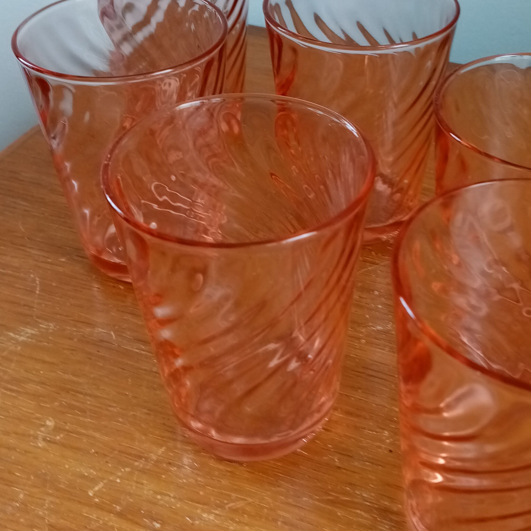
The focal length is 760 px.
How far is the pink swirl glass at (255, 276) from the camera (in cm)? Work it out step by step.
Edges: (237, 94), (237, 459)
True size ≈ 11.5 cm
Size in the image = 459 − 94 = 365 px
Distance = focal length × true size ÷ size in the image = 760 × 11.5 ÷ 365 = 23.9 cm
